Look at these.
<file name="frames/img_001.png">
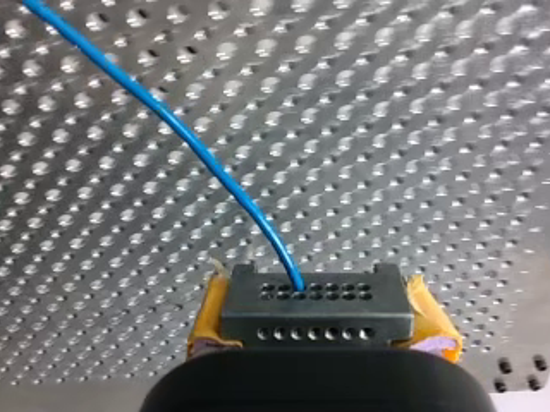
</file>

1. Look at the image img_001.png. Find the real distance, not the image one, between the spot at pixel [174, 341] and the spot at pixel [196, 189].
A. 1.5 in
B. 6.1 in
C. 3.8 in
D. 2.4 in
B.
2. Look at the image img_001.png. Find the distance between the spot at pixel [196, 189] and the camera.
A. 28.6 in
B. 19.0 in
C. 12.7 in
C.
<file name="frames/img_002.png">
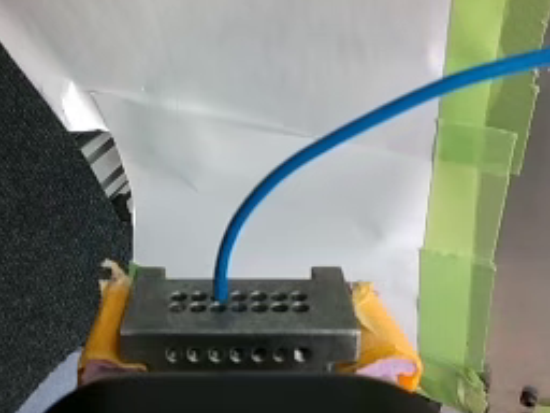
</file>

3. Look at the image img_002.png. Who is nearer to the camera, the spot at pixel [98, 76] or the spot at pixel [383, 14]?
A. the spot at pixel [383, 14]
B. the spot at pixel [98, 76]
A.
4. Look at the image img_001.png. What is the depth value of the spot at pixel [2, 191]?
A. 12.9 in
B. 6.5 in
A.
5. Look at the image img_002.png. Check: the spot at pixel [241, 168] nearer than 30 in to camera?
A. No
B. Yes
B.
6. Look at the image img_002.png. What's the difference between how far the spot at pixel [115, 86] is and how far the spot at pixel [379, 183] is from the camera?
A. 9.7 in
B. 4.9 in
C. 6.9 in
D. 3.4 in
D.
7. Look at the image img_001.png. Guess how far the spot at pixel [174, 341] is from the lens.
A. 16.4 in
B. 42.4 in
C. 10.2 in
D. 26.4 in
A.
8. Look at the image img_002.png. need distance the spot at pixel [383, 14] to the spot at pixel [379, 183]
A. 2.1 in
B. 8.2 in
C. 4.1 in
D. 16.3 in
C.
